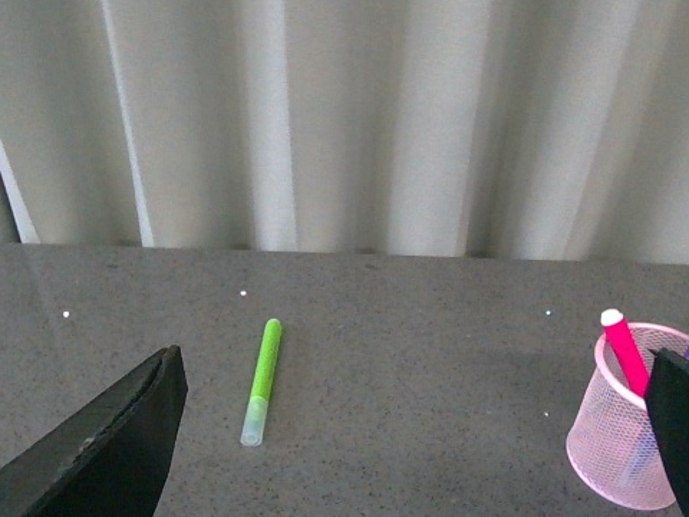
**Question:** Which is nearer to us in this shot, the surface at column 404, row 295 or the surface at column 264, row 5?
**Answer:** the surface at column 264, row 5

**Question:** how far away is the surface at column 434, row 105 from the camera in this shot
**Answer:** 22 in

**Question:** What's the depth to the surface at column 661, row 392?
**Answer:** 4 in

